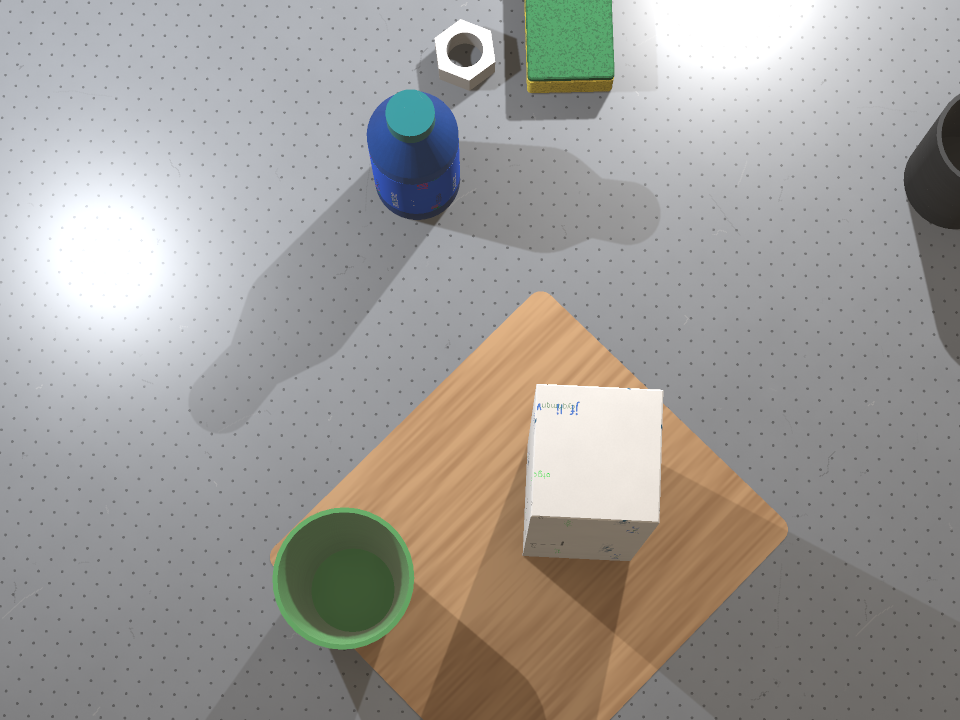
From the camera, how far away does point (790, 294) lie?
49.30 inches

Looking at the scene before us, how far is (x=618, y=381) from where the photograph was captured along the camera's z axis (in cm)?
124.0

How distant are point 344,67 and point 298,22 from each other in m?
0.046

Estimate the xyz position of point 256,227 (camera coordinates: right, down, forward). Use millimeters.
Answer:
(-151, -89, 1262)

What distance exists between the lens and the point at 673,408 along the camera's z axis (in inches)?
48.68

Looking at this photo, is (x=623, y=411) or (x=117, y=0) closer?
(x=623, y=411)

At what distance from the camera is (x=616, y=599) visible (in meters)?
1.210

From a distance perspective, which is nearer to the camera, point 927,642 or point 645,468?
point 645,468

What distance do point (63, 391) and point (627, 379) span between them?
37.3 centimetres

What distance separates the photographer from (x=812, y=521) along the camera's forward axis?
4.006 feet

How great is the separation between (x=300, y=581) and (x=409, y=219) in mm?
257

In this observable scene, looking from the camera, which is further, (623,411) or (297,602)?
(297,602)

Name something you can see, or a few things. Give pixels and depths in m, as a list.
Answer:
- box (592, 471): 1.019 m
- cup (343, 578): 1.209 m

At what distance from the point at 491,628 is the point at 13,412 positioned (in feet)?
1.133

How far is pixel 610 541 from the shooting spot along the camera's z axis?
1.110 meters

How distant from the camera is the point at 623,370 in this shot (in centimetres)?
124.1

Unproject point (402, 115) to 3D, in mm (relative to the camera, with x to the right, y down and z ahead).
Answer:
(-47, -148, 1138)

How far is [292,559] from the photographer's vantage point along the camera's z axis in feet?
3.775
